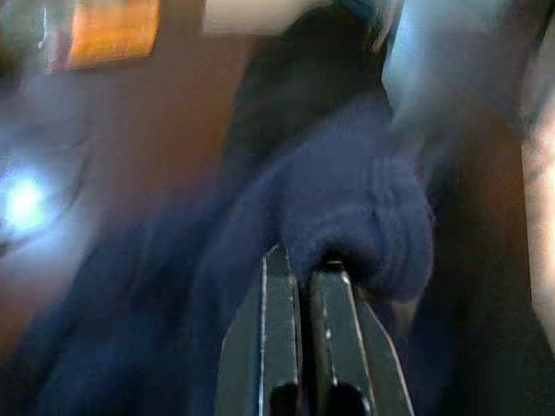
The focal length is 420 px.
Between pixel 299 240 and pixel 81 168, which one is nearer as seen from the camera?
pixel 299 240

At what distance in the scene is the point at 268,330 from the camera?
0.070m

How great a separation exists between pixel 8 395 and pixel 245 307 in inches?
6.56

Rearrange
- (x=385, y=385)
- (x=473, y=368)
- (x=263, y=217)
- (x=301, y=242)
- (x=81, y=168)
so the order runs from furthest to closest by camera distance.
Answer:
(x=81, y=168) > (x=473, y=368) > (x=263, y=217) > (x=301, y=242) > (x=385, y=385)

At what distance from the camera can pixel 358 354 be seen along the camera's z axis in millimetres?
68

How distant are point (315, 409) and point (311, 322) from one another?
1.5 centimetres

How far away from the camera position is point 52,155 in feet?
1.515

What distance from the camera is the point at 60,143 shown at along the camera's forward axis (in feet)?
1.577

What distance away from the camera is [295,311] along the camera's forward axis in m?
0.074

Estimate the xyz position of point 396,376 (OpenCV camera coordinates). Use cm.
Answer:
(1.9, 2.7, 6.6)

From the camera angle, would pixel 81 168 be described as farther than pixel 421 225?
Yes

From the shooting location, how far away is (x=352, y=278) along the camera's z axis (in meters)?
0.092

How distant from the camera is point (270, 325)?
7.1 cm

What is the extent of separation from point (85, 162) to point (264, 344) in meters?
0.435

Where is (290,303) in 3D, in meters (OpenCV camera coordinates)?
(0.002, 0.017, 0.076)

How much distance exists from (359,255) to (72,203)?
0.371 meters

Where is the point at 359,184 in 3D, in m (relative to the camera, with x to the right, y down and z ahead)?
(0.020, -0.006, 0.103)

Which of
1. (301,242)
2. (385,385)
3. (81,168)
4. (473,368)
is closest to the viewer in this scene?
(385,385)

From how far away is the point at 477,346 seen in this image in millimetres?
177

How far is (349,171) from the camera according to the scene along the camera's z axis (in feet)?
0.357

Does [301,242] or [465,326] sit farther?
[465,326]
